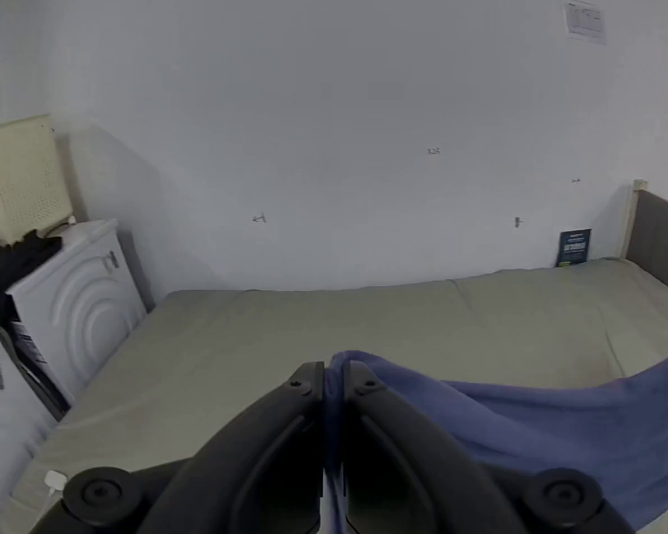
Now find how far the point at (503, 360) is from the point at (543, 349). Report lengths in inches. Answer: Around 5.1 inches
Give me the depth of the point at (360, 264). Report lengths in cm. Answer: Around 121.3 centimeters
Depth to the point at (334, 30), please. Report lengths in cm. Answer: Around 82.6 centimeters
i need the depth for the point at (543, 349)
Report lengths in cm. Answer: Around 74.9 centimeters
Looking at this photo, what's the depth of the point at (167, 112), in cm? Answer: Around 98.2 centimeters
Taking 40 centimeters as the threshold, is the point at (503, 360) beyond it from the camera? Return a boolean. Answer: True
